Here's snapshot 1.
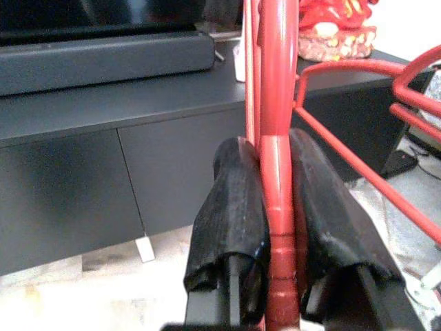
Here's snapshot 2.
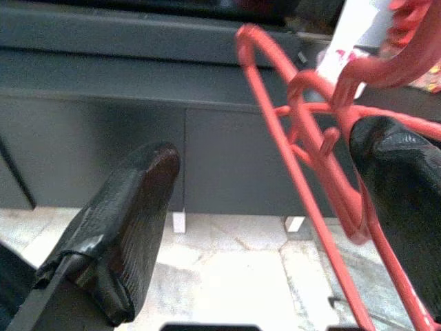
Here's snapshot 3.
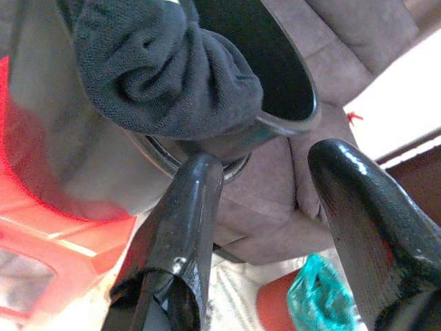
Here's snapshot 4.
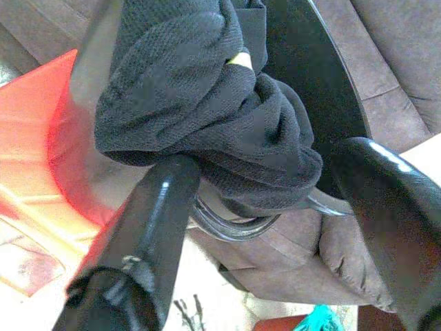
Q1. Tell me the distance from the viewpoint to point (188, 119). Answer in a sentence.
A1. The depth is 9.0 cm.

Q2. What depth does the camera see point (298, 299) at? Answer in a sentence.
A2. I'd say 90.4 cm.

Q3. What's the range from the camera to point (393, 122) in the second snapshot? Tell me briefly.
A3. Maybe 8.6 cm.

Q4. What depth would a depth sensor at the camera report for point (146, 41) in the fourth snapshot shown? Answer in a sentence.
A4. The camera is 8.1 cm from point (146, 41) in the fourth snapshot shown.

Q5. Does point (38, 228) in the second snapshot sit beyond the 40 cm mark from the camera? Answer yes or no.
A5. yes

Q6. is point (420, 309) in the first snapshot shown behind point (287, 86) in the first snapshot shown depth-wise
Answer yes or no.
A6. yes

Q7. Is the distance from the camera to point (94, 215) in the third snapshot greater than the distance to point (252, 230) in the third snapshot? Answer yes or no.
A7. no

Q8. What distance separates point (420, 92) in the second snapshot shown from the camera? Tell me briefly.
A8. Approximately 65.7 cm.

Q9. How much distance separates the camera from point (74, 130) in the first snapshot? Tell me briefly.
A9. Estimated at 49.2 cm.

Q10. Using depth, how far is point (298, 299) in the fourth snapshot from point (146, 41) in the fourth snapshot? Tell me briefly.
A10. 99.3 cm or so.

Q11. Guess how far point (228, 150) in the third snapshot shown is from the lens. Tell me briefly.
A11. Roughly 23.4 cm from the viewpoint.

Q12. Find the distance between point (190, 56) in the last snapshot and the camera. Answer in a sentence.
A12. I'd estimate 8.5 cm.

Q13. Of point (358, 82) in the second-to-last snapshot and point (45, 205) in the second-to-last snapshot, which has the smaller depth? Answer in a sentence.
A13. It looks like point (45, 205) in the second-to-last snapshot is nearer.

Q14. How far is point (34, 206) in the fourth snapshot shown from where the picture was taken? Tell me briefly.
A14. 29.4 cm.

